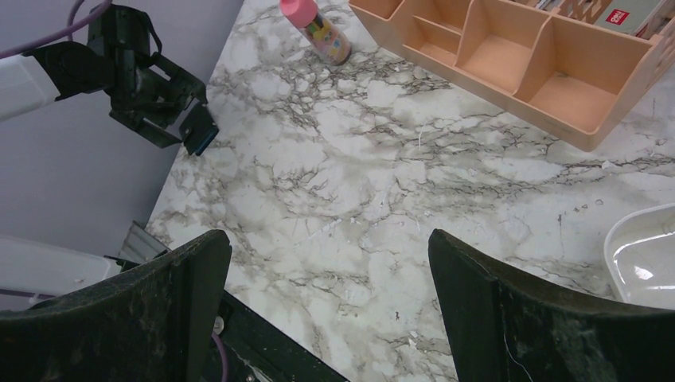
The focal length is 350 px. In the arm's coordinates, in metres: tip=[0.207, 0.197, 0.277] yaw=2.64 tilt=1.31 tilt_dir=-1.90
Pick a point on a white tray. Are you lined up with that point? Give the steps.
White tray: pixel (641, 238)
Going straight down, the gripper lands at: (470, 291)
Offset right in the image ≈ 0.148 m
Offset up in the image ≈ 0.034 m
Image right, in the arm's axes = (cos(yaw), sin(yaw)) = (cos(2.64), sin(2.64)) = (-0.877, 0.481)
Image up, in the arm's axes = (-sin(yaw), cos(yaw)) = (-0.481, -0.877)
Move = offset right × image right + offset up × image up = 0.148 × (-0.877, 0.481) + 0.034 × (-0.481, -0.877) = (-0.146, 0.041) m
Goal = tip + move = (0.207, 0.197) + (-0.146, 0.041) = (0.061, 0.238) m
Length of the move = √((-0.146)² + 0.041²) = 0.152 m
Lined up (within 0.02 m)? 0.152 ≥ 0.02, so no
